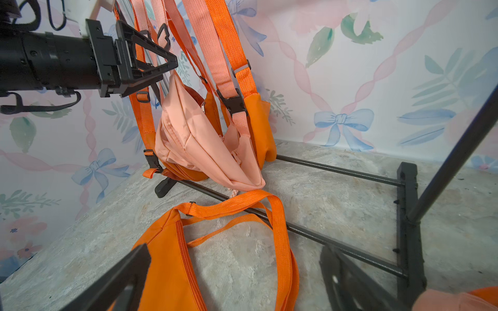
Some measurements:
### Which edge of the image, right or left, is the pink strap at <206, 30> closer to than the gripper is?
left

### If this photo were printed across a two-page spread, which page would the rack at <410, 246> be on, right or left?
right

